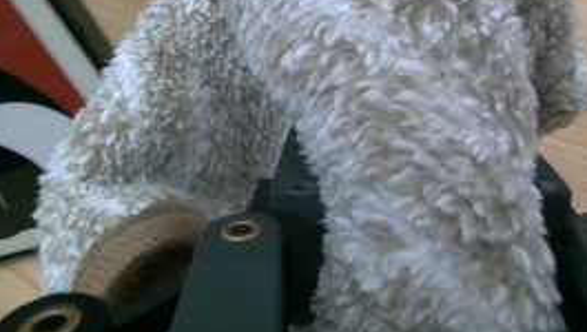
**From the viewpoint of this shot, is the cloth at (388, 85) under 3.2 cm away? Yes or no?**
no

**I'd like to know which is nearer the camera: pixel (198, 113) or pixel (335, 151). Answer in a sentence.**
In this photo, of pixel (198, 113) and pixel (335, 151), the one closer to the camera is pixel (335, 151).

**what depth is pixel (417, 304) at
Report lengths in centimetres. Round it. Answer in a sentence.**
In camera coordinates, pixel (417, 304) has a depth of 6 cm.

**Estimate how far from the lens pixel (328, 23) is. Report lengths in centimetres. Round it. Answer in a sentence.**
In camera coordinates, pixel (328, 23) has a depth of 7 cm.

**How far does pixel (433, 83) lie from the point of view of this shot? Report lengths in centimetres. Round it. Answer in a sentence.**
The camera is separated from pixel (433, 83) by 7 cm.

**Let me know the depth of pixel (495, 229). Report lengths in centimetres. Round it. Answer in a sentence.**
Pixel (495, 229) has a depth from the camera of 6 cm.

